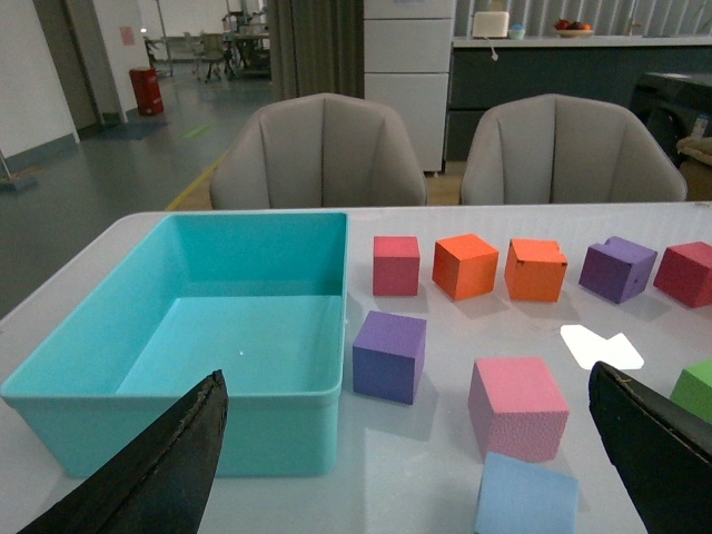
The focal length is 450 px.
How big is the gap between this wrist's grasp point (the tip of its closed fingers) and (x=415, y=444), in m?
0.312

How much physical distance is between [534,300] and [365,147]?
59.1cm

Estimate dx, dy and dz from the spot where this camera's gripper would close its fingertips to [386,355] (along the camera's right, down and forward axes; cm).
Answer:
(1.9, 5.1, 29.2)

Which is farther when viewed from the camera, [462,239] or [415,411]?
[462,239]

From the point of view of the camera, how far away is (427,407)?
0.419m

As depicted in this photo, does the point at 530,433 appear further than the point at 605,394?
Yes

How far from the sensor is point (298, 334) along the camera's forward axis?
1.694 ft

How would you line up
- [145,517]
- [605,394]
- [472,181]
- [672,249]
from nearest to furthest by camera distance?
[145,517]
[605,394]
[672,249]
[472,181]

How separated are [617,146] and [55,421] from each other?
1.136 m

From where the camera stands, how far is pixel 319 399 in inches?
11.64

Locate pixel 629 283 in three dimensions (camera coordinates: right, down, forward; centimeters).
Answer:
(33.8, 1.2, 54.5)

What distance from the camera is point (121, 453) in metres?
0.074

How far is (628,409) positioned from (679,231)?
0.842 metres

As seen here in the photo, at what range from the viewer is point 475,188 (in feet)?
3.159

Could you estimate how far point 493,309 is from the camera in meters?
0.557

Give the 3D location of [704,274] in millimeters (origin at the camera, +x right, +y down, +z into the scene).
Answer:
(418, 1, 527)

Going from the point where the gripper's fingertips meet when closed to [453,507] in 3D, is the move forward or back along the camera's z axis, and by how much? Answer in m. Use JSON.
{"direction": "forward", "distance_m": 0.232}

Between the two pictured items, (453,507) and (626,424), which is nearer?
(626,424)

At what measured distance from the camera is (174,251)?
575 millimetres

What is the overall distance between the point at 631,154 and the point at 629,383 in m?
1.095

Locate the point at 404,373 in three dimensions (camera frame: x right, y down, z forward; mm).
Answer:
(44, 90, 399)

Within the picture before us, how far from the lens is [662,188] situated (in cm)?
93.2

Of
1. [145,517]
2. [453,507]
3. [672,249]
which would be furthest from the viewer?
[672,249]

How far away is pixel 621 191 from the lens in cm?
99.1

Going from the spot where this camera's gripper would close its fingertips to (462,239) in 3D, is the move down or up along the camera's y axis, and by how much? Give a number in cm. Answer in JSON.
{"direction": "up", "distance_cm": 6.6}

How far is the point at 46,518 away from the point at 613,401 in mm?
102

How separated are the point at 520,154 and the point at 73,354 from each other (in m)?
0.962
